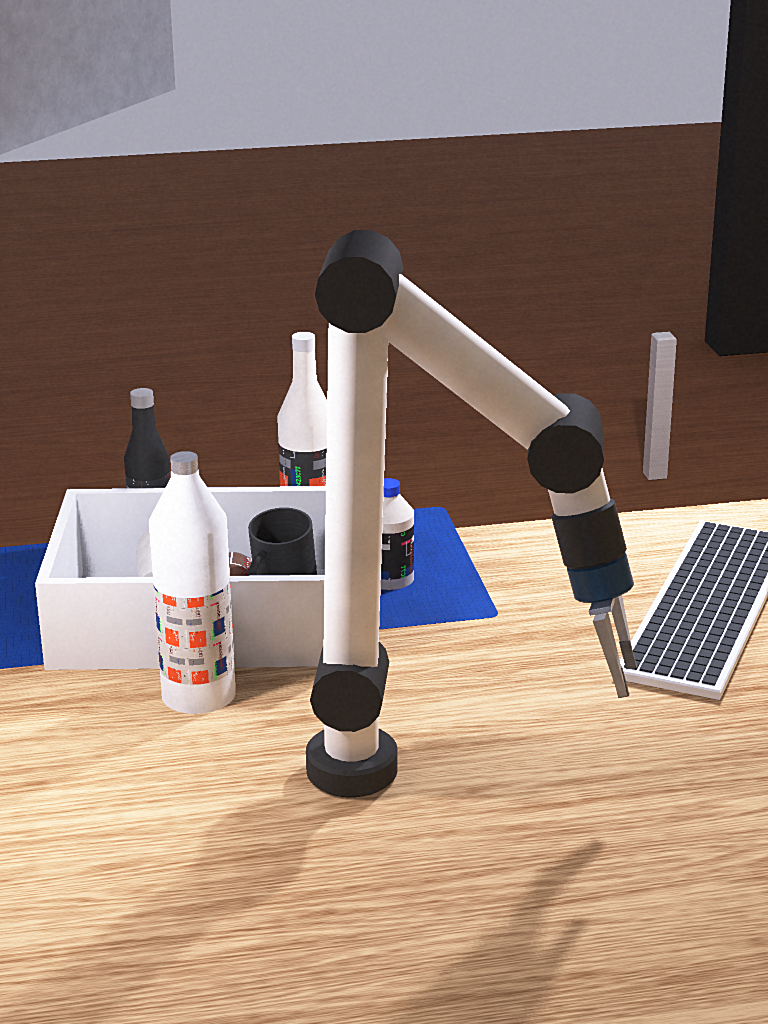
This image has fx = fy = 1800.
Query: what depth is the keyboard at (703,612) at
Result: 2.28 m
Query: what depth is the mug at (282,543) at
Result: 2.21 m
Query: what depth is the bottle at (192,593) at
Result: 2.04 m
Query: what depth is pixel (682,626) at
Result: 2.25 m
